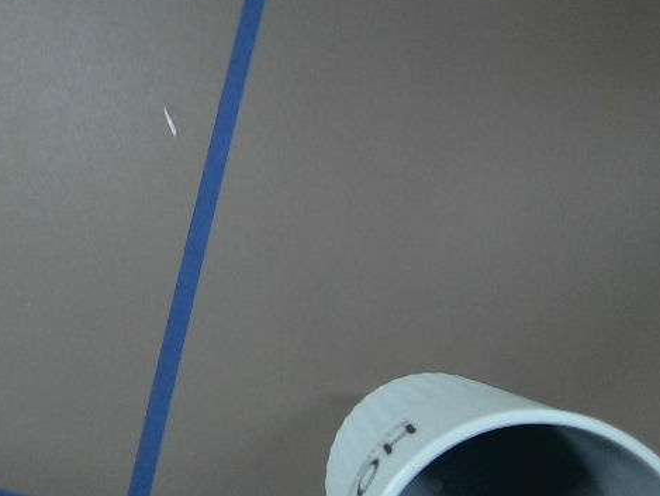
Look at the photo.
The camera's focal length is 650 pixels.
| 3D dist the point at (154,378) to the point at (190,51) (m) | 0.155 |
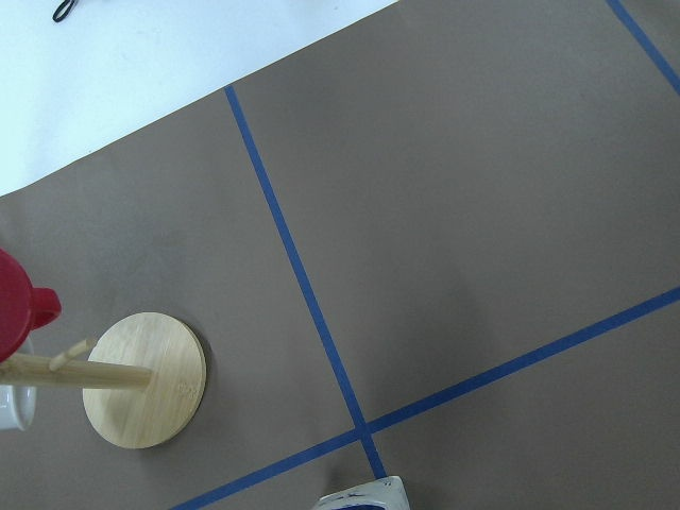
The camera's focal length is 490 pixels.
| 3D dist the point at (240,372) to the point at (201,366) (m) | 0.038 |
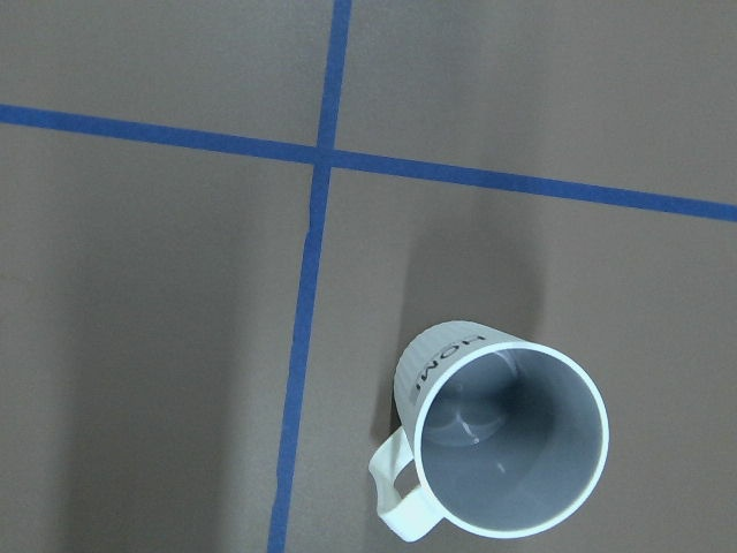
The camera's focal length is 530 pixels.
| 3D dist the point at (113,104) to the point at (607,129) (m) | 0.279 |
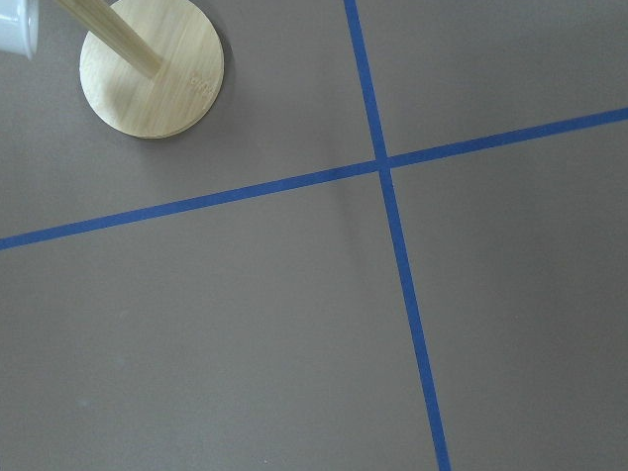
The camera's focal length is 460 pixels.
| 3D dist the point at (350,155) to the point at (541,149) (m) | 0.161 |
